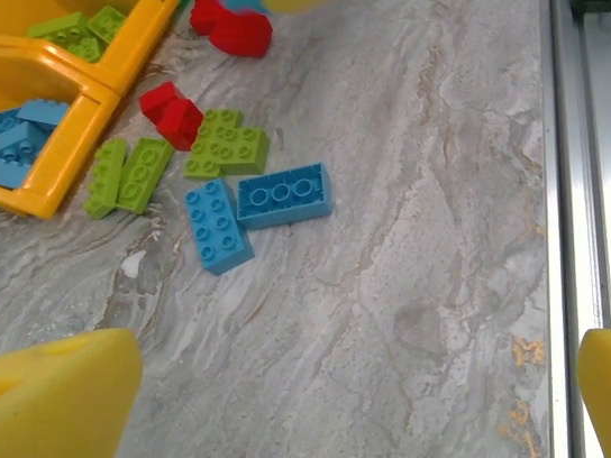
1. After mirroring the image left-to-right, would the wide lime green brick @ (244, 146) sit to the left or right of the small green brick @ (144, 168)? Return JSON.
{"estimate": "left"}
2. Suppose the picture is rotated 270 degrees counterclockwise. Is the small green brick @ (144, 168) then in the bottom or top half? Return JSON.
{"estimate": "top"}
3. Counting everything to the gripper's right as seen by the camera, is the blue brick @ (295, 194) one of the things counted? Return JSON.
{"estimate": "no"}
